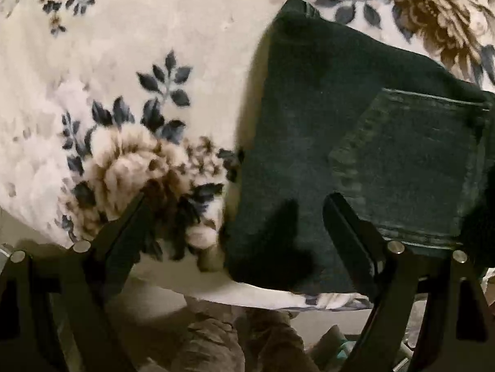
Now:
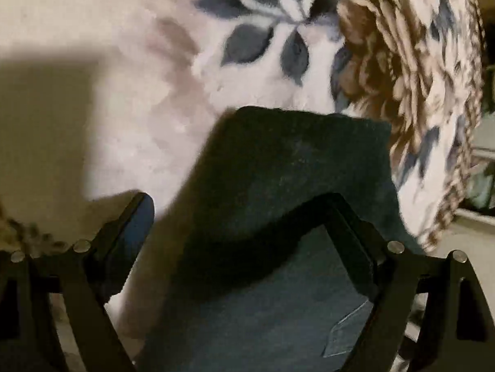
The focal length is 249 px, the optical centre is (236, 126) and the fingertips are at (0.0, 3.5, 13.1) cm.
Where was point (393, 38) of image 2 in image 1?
out of view
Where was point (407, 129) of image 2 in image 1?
[462, 46]
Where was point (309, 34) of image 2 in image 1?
[373, 3]
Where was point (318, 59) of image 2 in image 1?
[383, 14]
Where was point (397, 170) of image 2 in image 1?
[468, 75]
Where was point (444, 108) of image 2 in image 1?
[491, 32]
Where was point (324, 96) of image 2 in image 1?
[395, 32]
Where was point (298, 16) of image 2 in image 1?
out of view
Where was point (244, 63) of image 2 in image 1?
[348, 23]
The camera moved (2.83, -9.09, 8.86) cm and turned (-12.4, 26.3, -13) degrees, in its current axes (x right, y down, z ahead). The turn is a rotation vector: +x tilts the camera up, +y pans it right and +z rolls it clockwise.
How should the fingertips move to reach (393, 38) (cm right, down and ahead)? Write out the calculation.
In image 1: out of view, so can't triangulate
Estimated depth ≈ 15.1 cm
Right of the camera ≈ 11.7 cm
Down from the camera ≈ -6.6 cm
From the fingertips = (right, down, depth) - fingertips = (11.7, -6.6, 15.1) - (0.0, 3.5, 13.1) = (11.7, -10.1, 2.0) cm
If I closed now, would that point be between the fingertips? no
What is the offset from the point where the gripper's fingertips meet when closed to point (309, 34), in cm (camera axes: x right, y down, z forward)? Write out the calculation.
In image 1: (373, 3)
Lens distortion: too large to triangulate
Estimated depth ≈ 12.2 cm
Right of the camera ≈ 3.8 cm
Down from the camera ≈ -4.9 cm
From the fingertips = (right, down, depth) - fingertips = (3.8, -4.9, 12.2) - (0.0, 3.5, 13.1) = (3.8, -8.4, -0.9) cm
If I closed now, would that point be between the fingertips? no
